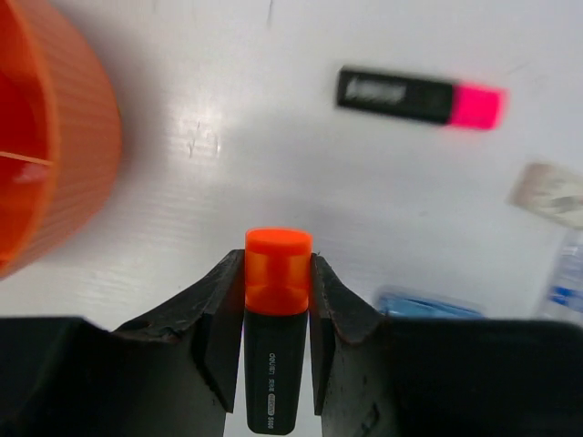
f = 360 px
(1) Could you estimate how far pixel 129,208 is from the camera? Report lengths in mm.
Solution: 221 mm
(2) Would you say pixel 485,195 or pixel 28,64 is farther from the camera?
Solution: Pixel 485,195
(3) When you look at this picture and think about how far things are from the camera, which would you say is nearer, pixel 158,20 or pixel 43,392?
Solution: Pixel 43,392
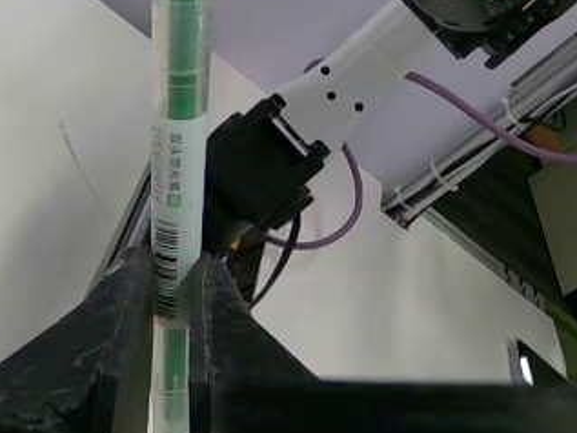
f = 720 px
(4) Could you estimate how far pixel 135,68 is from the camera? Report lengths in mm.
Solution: 720 mm
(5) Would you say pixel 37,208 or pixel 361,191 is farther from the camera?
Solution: Pixel 361,191
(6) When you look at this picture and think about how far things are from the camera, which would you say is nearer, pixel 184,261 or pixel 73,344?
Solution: Pixel 73,344
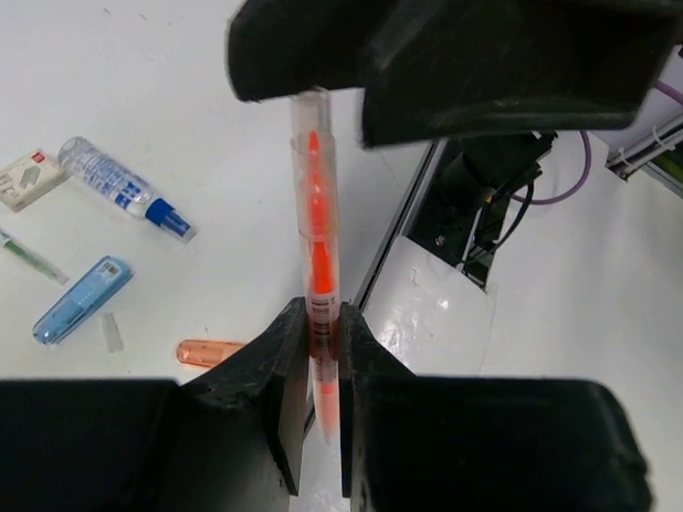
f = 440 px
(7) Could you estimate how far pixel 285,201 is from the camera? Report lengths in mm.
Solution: 469 mm
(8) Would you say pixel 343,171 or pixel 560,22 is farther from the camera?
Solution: Pixel 343,171
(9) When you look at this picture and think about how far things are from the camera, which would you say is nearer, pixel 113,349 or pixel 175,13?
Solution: Pixel 113,349
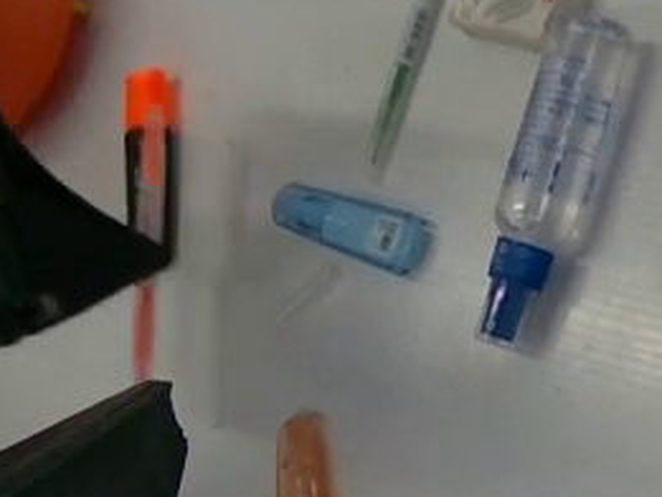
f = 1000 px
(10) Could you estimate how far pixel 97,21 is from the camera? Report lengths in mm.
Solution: 602 mm
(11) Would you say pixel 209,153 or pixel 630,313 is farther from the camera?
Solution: Pixel 209,153
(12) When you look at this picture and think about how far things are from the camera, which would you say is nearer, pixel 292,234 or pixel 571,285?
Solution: Pixel 571,285
